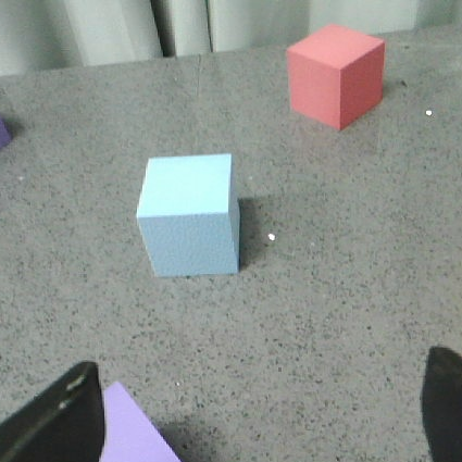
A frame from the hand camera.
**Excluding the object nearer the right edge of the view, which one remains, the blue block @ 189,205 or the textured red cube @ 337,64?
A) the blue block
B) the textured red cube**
A

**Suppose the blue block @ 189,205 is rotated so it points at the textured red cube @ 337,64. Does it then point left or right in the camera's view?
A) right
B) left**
A

